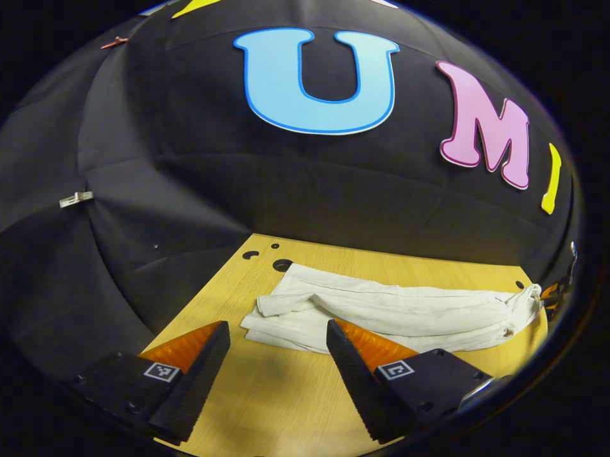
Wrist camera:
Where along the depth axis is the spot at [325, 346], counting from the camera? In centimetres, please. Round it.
25 centimetres

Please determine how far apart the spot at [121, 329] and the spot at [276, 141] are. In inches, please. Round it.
31 inches

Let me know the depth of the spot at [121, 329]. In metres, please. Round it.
0.37 metres

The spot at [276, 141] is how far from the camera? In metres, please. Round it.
0.38 metres

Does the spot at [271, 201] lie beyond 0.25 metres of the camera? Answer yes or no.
yes

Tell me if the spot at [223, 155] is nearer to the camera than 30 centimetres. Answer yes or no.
no

